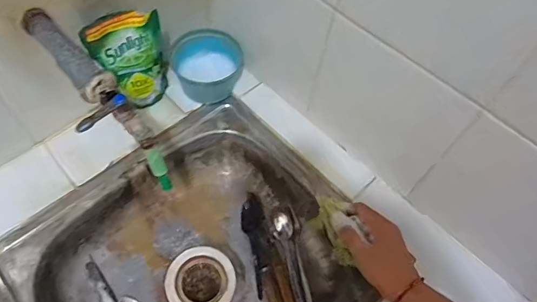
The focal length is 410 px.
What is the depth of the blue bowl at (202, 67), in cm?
68.9
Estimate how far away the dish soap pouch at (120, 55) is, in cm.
60.5
